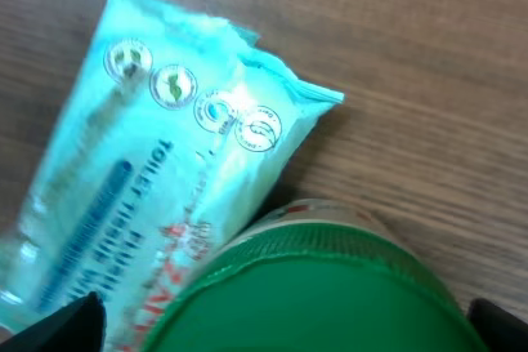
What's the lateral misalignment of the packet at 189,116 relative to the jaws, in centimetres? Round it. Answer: Left by 3 cm.
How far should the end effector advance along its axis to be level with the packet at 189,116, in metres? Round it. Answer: ~0.05 m.
